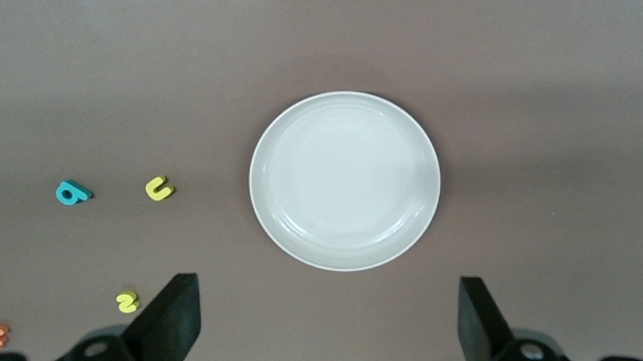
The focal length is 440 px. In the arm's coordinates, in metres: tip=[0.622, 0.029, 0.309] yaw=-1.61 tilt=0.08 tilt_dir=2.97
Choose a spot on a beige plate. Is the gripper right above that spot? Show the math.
Beige plate: at (346, 181)
Going straight down, the gripper lands at: (351, 125)
Error right in the picture ~ -0.007 m
Error up in the picture ~ -0.062 m
Picture right, in the arm's axes = (cos(yaw), sin(yaw)) = (cos(-1.61), sin(-1.61)) = (-0.039, -0.999)
Picture up, in the arm's axes = (-sin(yaw), cos(yaw)) = (0.999, -0.039)
Move = error right * picture right + error up * picture up = -0.007 * (-0.039, -0.999) + (-0.062) * (0.999, -0.039) = (-0.062, 0.009) m
New position = tip + move = (0.622, 0.029) + (-0.062, 0.009) = (0.560, 0.038) m
Distance to move = sqrt((-0.062)**2 + 0.009**2) = 0.063 m
Lined up (within 0.02 m)? 0.063 >= 0.02, so no
